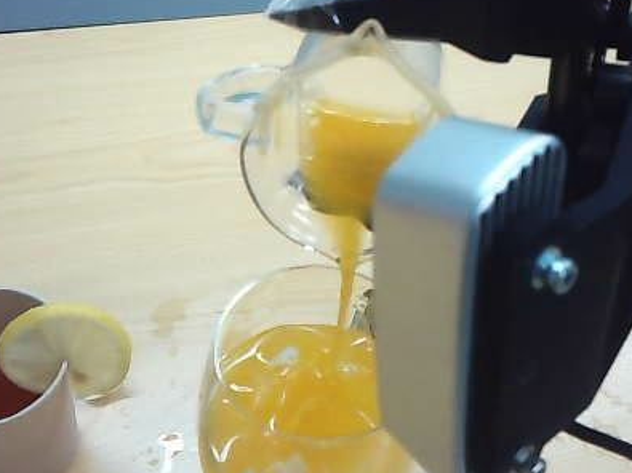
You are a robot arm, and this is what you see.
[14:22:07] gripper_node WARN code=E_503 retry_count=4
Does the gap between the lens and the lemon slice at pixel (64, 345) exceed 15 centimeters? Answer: yes
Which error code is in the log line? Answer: E_503
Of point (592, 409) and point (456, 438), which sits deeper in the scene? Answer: point (592, 409)
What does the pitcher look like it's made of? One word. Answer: glass
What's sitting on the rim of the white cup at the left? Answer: a lemon slice
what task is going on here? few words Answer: pouring an orange drink
